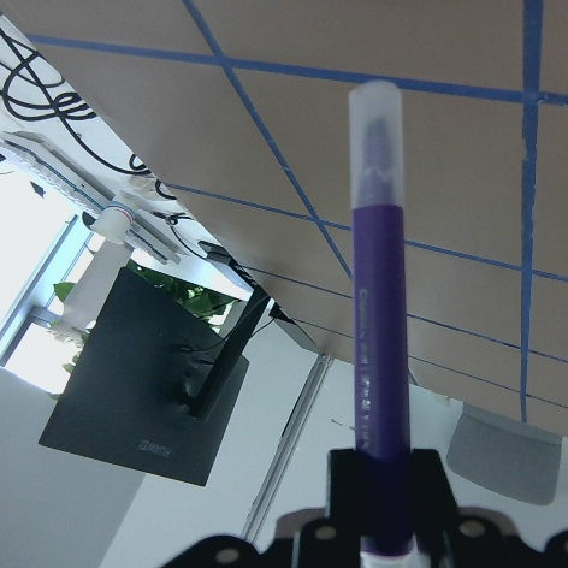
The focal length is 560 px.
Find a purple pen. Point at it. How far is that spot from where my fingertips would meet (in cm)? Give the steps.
Where the fingertips would meet: at (383, 481), depth ≈ 16.0 cm
Purple pen: at (376, 101), depth ≈ 16.2 cm
Ahead = object depth − fingertip depth = 16.2 − 16.0 = 0.2 cm
Right of the fingertips ≈ -0.2 cm
Down from the fingertips ≈ -11.0 cm
Total distance = √(ahead² + right² + down²) = √(0.2² + (-0.2)² + (-11.0)²) = 11.0 cm
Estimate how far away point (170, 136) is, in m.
0.605
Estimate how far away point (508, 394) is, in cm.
99.8
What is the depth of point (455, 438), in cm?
228.1
